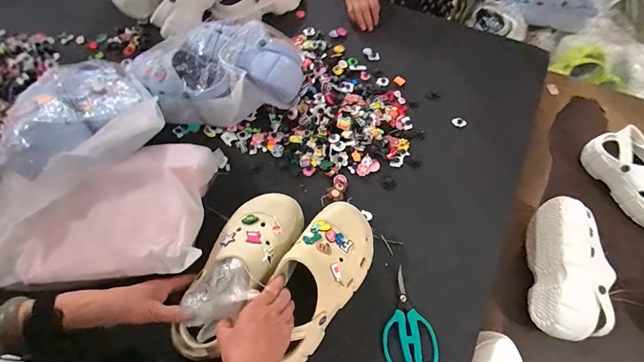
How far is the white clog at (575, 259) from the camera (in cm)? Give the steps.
Edges: (565, 195), (571, 341)
True span ≈ 27.3 cm
Apparent span = √((571 - 565)² + (341 - 195)²) = 146 px
Focal length ≈ 330 px
Depth = focal length × true span / apparent span = 330 × 27.3 / 146 = 61.7 cm
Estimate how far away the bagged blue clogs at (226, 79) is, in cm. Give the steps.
Edges: (150, 92), (297, 48)
True span ≈ 32.0 cm
Apparent span = √((297 - 150)² + (92 - 48)²) = 153 px
Depth = focal length × true span / apparent span = 330 × 32.0 / 153 = 69.0 cm
